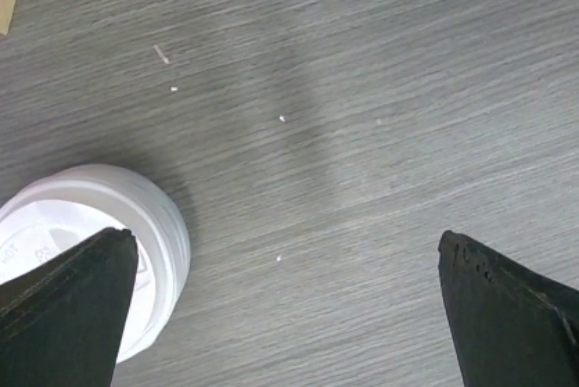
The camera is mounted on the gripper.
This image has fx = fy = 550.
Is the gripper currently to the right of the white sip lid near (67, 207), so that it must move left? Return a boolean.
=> True
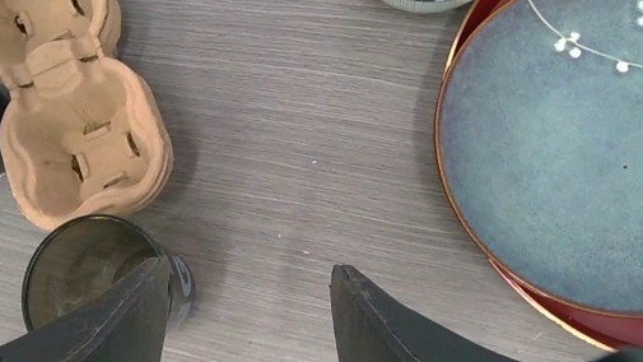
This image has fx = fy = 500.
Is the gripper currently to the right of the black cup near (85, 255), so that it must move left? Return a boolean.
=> True
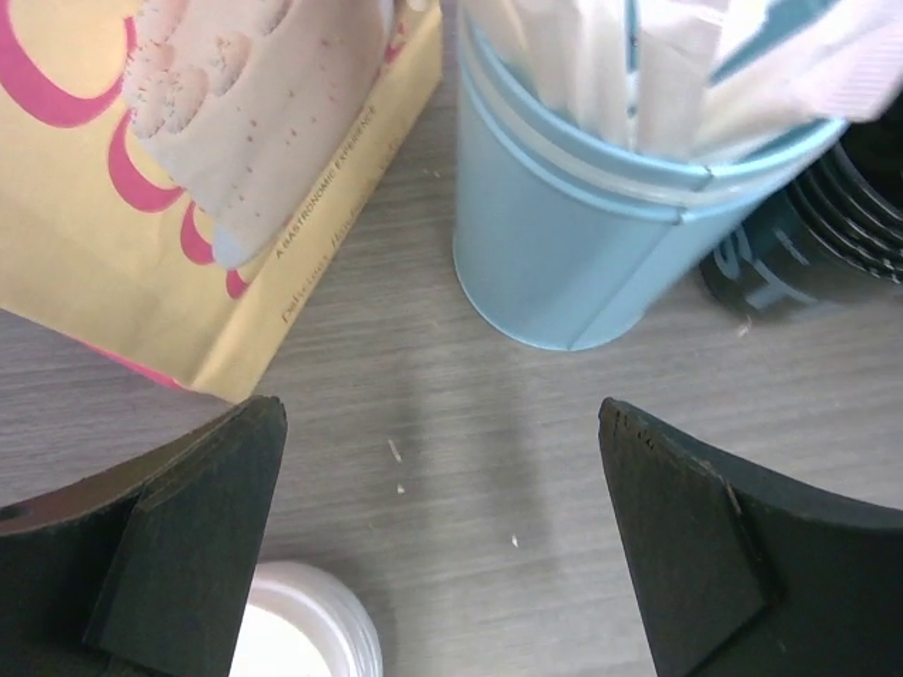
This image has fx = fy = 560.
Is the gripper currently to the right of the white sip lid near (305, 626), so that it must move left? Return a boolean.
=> True
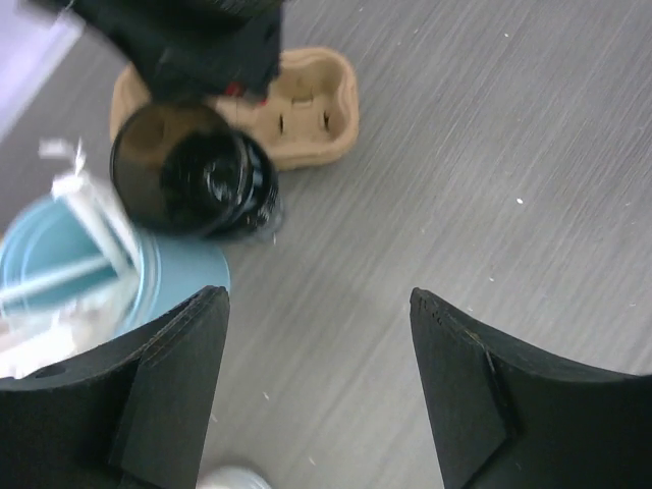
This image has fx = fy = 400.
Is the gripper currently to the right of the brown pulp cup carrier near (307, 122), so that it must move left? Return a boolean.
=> True
